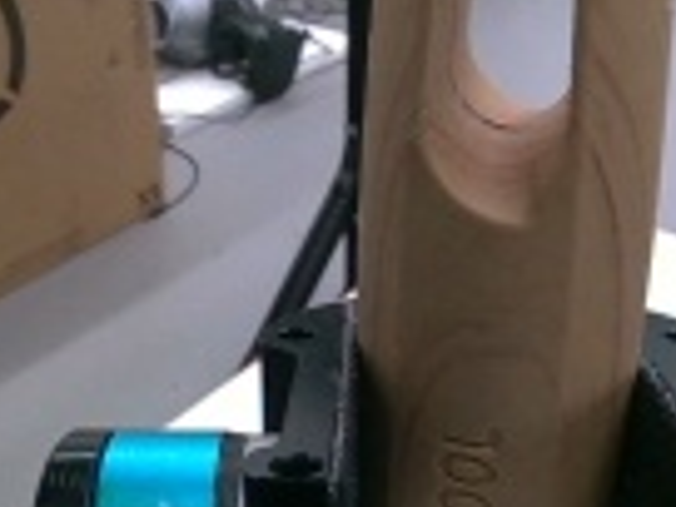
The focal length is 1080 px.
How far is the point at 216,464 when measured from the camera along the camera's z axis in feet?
0.276

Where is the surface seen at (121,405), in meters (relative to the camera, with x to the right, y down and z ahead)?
(-0.333, 0.237, 1.671)

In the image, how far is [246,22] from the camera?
261.1 cm

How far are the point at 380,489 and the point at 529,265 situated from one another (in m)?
0.026

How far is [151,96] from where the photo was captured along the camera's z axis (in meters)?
2.060

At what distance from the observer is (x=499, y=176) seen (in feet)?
0.278

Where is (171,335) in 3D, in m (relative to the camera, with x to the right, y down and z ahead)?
(-0.279, 0.141, 1.828)

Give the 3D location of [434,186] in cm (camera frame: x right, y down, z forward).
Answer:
(0.7, -0.5, 8.3)

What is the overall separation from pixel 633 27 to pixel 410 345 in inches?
1.18

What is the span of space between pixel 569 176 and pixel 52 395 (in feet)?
5.550

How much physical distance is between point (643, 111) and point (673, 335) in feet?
0.099

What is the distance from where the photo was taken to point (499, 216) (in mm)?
82

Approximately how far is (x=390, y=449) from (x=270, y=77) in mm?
2576

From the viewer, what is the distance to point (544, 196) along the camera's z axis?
3.21 inches

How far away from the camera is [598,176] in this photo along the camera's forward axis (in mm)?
81

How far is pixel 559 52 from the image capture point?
2.962 metres

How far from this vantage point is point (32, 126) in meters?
1.852
